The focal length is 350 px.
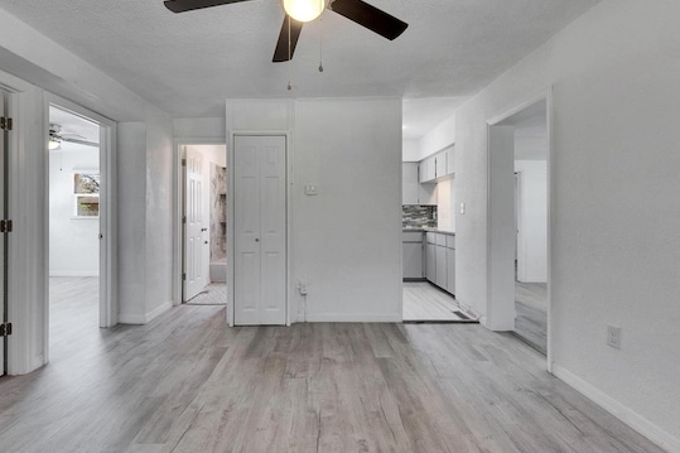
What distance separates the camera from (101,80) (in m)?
2.92

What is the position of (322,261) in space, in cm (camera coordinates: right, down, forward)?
(-20, 37, 380)

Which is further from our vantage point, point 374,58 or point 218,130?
point 218,130

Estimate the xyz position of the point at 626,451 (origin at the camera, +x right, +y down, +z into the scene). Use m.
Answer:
(1.39, 1.09, 1.85)

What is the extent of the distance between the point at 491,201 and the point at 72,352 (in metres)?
4.04

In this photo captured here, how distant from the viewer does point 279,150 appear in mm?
3712

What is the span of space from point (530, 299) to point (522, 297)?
0.49ft

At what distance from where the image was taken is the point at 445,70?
3096mm

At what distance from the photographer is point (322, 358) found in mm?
2878

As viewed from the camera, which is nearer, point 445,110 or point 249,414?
point 249,414

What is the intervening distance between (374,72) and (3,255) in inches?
127

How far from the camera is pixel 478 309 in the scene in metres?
3.86

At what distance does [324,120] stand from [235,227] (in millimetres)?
1493

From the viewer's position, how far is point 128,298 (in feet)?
12.4

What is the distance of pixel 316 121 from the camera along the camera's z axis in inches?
147

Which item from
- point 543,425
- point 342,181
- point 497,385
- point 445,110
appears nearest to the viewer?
point 543,425

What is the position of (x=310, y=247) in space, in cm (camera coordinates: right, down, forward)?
(-32, 22, 379)

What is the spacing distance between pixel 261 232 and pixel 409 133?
10.5ft

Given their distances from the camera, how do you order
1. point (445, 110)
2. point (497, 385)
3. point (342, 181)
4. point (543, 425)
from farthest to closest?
point (445, 110)
point (342, 181)
point (497, 385)
point (543, 425)

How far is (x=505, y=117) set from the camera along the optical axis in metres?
3.24

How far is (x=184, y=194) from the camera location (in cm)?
451

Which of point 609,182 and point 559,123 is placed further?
point 559,123

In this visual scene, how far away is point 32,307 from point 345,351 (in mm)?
2468
